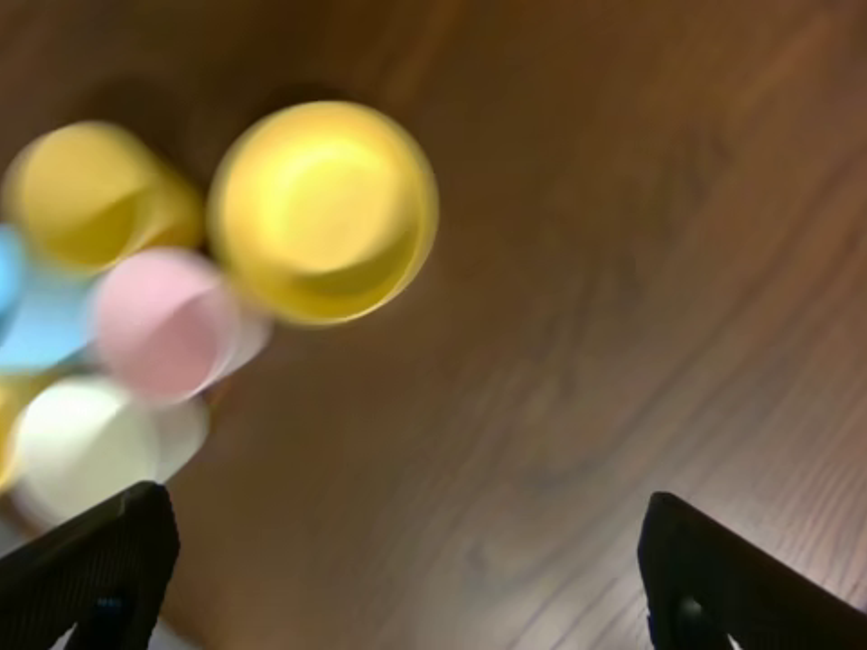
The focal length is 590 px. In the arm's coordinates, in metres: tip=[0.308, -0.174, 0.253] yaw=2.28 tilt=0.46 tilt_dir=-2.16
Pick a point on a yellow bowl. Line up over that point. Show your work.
Yellow bowl: at (322, 201)
Spot straight below the gripper: (459, 386)
Gap right in the image ≈ -0.084 m
Gap up in the image ≈ 0.113 m
Image right, in the arm's axes = (cos(yaw), sin(yaw)) = (cos(2.28), sin(2.28)) = (-0.651, 0.759)
Image up, in the arm's axes = (-sin(yaw), cos(yaw)) = (-0.759, -0.651)
Move = gap right × image right + gap up × image up = -0.084 × (-0.651, 0.759) + 0.113 × (-0.759, -0.651) = (-0.031, -0.137) m
Target = tip + move = (0.308, -0.174) + (-0.031, -0.137) = (0.277, -0.311) m
Distance to move = √((-0.031)² + (-0.137)²) = 0.140 m
Lined up to begin with (within 0.02 m)? 0.140 ≥ 0.02, so no
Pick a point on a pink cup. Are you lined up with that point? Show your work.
Pink cup: at (181, 333)
Spot straight below the gripper: (459, 386)
Gap right in the image ≈ -0.138 m
Gap up in the image ≈ 0.031 m
Image right, in the arm's axes = (cos(yaw), sin(yaw)) = (cos(2.28), sin(2.28)) = (-0.651, 0.759)
Image up, in the arm's axes = (-sin(yaw), cos(yaw)) = (-0.759, -0.651)
Move = gap right × image right + gap up × image up = -0.138 × (-0.651, 0.759) + 0.031 × (-0.759, -0.651) = (0.066, -0.125) m
Target = tip + move = (0.308, -0.174) + (0.066, -0.125) = (0.374, -0.299) m
Distance to move = √(0.066² + (-0.125)²) = 0.141 m
Lined up (within 0.02 m)? 0.141 ≥ 0.02, so no
